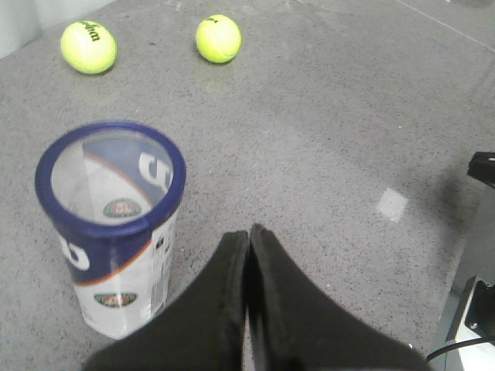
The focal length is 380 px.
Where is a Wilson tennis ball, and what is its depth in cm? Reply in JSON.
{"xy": [88, 46], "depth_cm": 47.5}
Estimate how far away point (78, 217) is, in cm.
18.9
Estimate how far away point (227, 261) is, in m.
0.097
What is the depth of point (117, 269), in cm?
22.3
